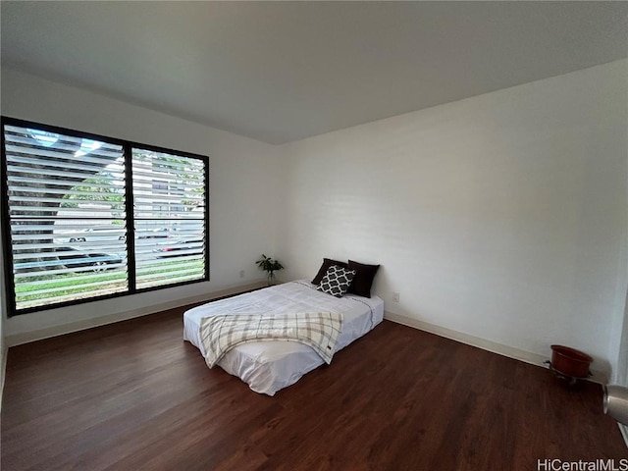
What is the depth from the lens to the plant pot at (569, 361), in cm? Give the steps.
Edges: (550, 357), (590, 366)
Physical size parallel to the image plane ≈ 34.0 cm
Size in the image = √((590 − 550)² + (366 − 357)²) = 41 px
Focal length ≈ 250 px
Depth = focal length × physical size ÷ size in the image = 250 × 34.0 ÷ 41 = 207.3 cm
